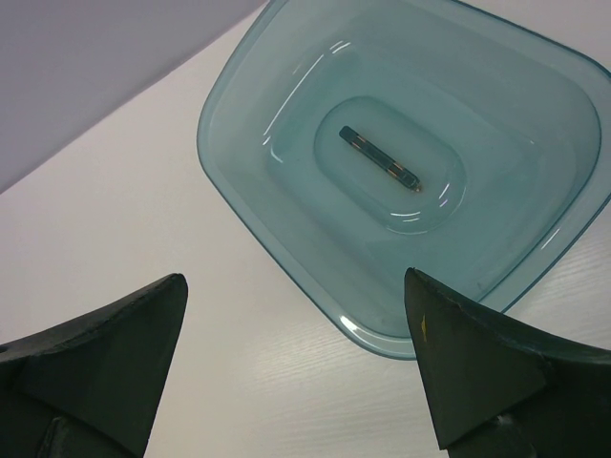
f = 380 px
[request] please estimate depth for pixel (391, 331)
[inches]
[reply] I'd say 11.2 inches.
[request] How far is pixel (395, 28) from where the picture was taken? [inches]
[reply] About 15.1 inches.
[request] Is pixel (490, 241) further away from the camera than pixel (154, 443)? Reply YES or NO.
[reply] NO
[request] Check the photo: how much farther is pixel (343, 95) than pixel (586, 31)? [inches]
[reply] Roughly 4.0 inches farther from the camera.
